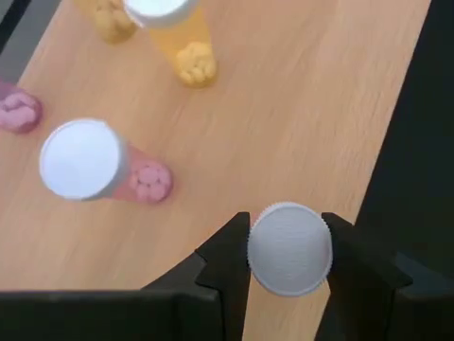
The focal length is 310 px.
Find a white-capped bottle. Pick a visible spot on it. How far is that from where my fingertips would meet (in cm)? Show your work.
Where the fingertips would meet: at (291, 227), depth: about 11.0 cm
White-capped bottle: at (288, 248), depth: about 8.6 cm
Forward = object depth - fingertip depth = 8.6 - 11.0 = -2.4 cm
Right of the fingertips: about -0.3 cm
Down from the fingertips: about 0.2 cm
Straight-line distance = sqrt(forward^2 + right^2 + down^2) = sqrt((-2.4)^2 + (-0.3)^2 + 0.2^2) = 2.4 cm
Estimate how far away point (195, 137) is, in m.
0.157
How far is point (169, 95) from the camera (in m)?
0.161
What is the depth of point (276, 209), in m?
0.088
